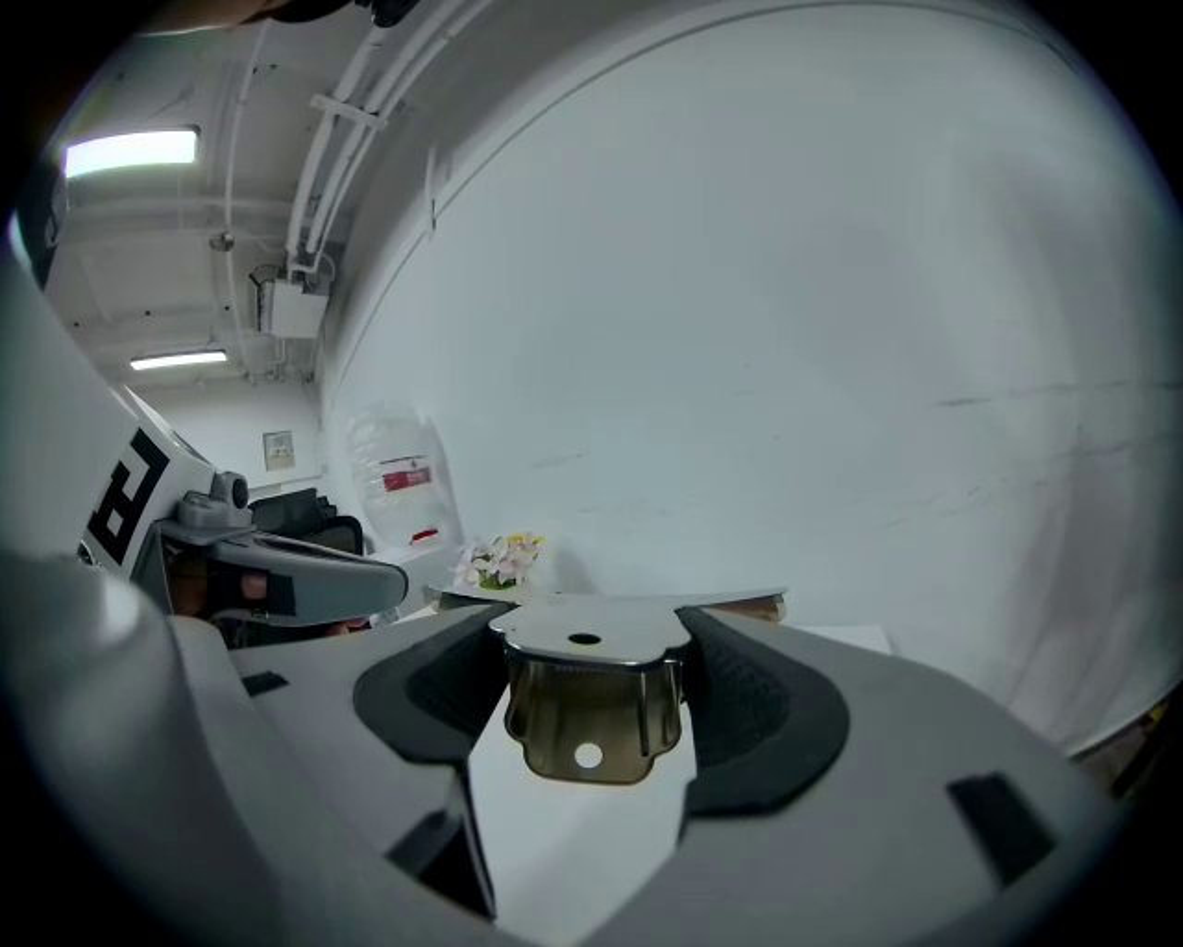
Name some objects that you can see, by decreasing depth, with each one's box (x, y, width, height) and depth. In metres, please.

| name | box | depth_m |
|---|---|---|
| clear plastic bag | [348, 403, 107, 144] | 0.820 |
| flower bouquet | [457, 533, 86, 57] | 0.484 |

